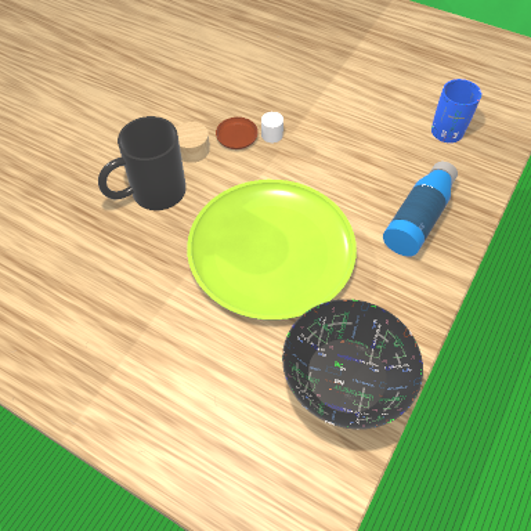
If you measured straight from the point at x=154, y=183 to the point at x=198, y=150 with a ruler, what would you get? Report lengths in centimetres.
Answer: 9.6
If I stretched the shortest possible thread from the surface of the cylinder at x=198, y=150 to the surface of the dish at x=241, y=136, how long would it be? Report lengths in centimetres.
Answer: 1.1
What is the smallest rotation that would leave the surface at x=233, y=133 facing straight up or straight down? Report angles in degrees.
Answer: 1
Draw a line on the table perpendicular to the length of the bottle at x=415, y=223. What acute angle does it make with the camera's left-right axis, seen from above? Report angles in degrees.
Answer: 31
